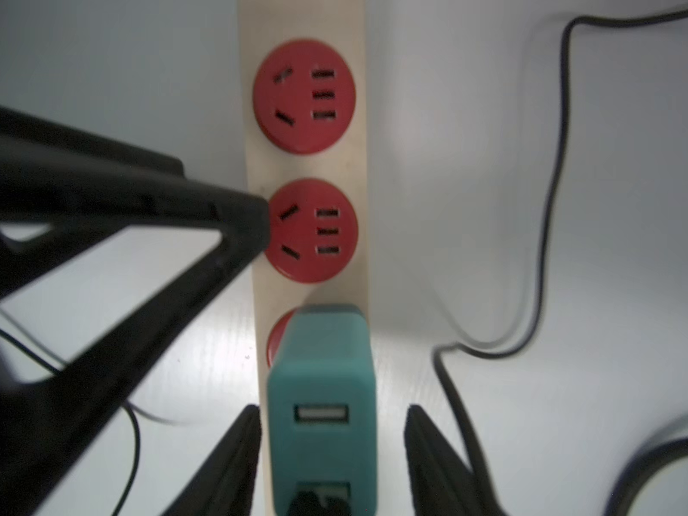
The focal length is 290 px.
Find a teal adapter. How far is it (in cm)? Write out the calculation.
Position in the image: (322, 373)
Opposite edges: (267, 412), (375, 409)
Apparent size = sqrt((375 - 267)^2 + (412 - 409)^2) = 108 px
Physical size ≈ 2.5 cm
Depth = focal length * physical size / apparent size = 290 * 2.5 / 108 = 6.7 cm
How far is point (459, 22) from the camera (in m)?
0.129
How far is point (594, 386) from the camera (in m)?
0.144
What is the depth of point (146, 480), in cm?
15.6
